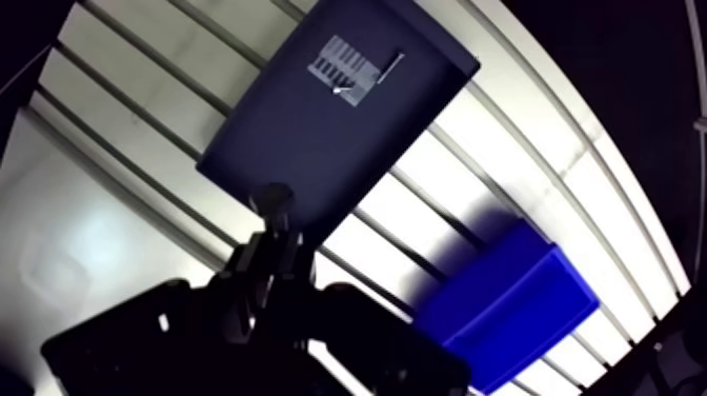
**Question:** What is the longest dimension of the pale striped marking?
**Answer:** 50 mm.

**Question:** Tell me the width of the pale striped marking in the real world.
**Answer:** 35 mm.

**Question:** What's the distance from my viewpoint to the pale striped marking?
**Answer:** 306 mm.

